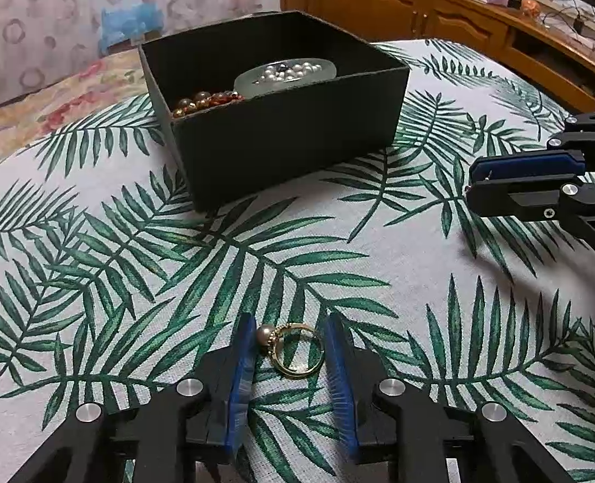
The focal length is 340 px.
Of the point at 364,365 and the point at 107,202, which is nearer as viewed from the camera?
the point at 364,365

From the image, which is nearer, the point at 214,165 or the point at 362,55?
the point at 214,165

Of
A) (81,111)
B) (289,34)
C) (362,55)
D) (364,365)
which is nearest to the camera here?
(364,365)

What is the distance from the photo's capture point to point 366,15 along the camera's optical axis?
52.98 inches

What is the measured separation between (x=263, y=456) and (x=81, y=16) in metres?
2.07

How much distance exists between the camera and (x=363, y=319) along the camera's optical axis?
0.14 metres

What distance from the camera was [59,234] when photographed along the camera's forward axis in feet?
0.52

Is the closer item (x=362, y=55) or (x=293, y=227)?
(x=293, y=227)

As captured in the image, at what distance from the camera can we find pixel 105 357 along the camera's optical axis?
12.0cm

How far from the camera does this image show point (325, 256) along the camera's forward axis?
15.4cm

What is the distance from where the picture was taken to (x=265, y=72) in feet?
0.70

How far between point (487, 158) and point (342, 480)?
0.15m

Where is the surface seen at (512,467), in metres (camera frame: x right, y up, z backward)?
(0.044, -0.046, -0.047)

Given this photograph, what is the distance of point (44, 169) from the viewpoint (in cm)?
19.4

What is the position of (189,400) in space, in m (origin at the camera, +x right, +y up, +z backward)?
(-0.026, -0.039, -0.073)

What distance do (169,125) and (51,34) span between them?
6.435 feet

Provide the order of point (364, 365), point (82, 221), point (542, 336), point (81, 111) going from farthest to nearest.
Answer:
point (81, 111) > point (82, 221) > point (542, 336) > point (364, 365)

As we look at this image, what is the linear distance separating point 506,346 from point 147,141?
0.24 metres

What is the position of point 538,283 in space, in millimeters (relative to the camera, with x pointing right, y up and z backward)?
(126, -22, -145)

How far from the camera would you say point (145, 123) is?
0.22m

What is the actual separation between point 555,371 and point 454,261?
0.252ft

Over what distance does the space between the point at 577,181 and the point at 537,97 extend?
26.7 centimetres

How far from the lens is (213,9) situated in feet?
5.32
